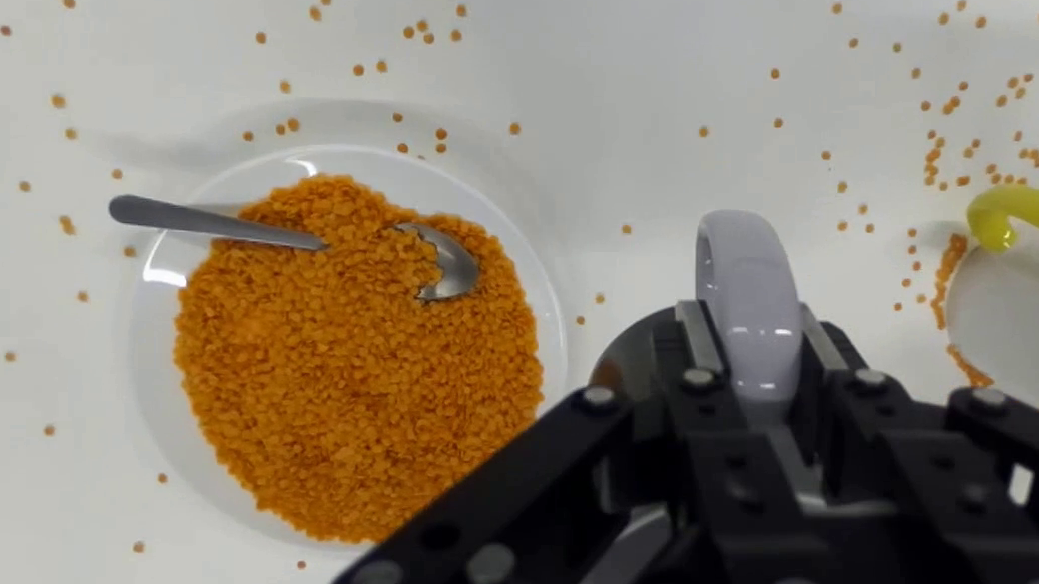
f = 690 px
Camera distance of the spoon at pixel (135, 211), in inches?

Estimated at 10.8 in.

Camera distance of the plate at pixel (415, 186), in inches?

Estimated at 11.7 in.

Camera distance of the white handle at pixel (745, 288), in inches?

Estimated at 5.9 in.

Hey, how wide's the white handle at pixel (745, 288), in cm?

Around 1.9 cm, I'd say.

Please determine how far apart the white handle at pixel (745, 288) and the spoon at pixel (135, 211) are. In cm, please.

About 25.3 cm, straight-line.

